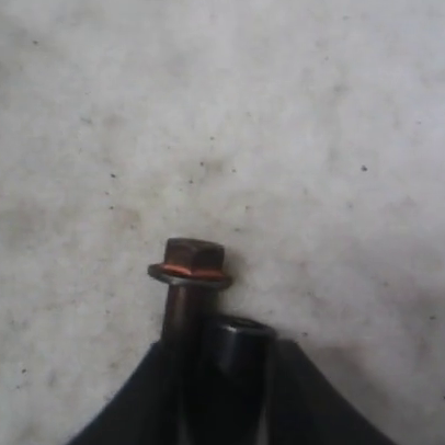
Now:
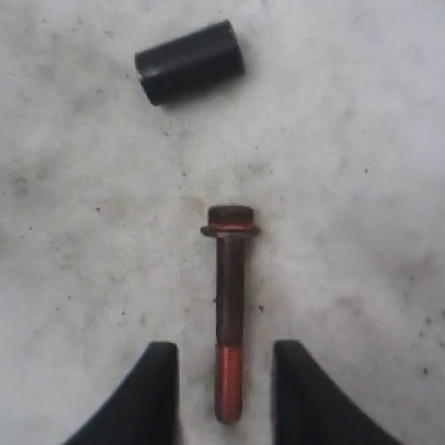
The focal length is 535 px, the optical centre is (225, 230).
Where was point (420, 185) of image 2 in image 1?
[439, 187]
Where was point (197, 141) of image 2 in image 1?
[132, 131]
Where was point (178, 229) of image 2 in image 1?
[104, 252]
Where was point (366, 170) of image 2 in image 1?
[364, 167]
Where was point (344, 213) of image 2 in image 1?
[335, 226]
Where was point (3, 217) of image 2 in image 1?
out of view
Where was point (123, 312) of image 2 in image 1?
[27, 370]
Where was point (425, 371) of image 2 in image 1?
out of view
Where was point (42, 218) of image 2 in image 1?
out of view
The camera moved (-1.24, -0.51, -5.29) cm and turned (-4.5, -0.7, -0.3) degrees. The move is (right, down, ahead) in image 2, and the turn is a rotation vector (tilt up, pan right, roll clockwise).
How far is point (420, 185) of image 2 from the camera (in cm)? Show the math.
In image 1: (439, 187)
Lens distortion: small
Without the rotation = (439, 187) rotated by (4.5, 0.7, 0.3) degrees = (449, 145)
Parallax in y = 145 - 185 = -40 px
Pixels from centre = 145 - 230 = -85 px
Depth = (focal length * move down - pixels from centre * move ahead) / parallax = (535 * (-0.51) - (-85) * (-5.29)) / (-40) = (-272.85 - 449.65) / (-40) = -722.5 / (-40) = 18.1 cm
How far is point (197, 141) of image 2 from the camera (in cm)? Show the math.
In image 1: (132, 131)
Lens distortion: small
Without the rotation = (132, 131) rotated by (4.5, 0.7, 0.3) degrees = (138, 87)
Parallax in x = 138 - 197 = -59 px
Pixels from centre = 138 - 225 = -87 px
Depth = (focal length * move right - pixels from centre * move ahead) / parallax = (535 * (-1.24) - (-87) * (-5.29)) / (-59) = (-663.4 - 460.23) / (-59) = -1123.63 / (-59) = 19.0 cm
